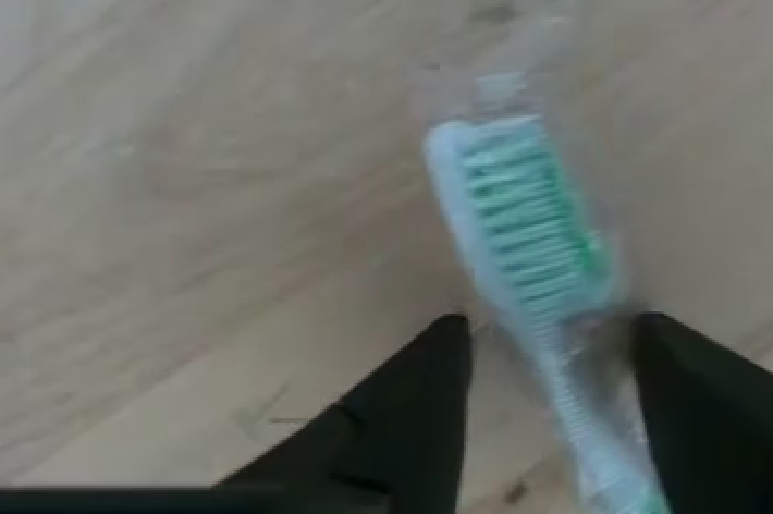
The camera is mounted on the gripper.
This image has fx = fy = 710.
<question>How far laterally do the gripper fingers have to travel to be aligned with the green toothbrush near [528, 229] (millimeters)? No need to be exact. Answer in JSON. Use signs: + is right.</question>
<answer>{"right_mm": -4}</answer>
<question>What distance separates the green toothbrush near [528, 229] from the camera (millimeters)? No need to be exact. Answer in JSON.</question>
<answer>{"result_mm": 93}</answer>
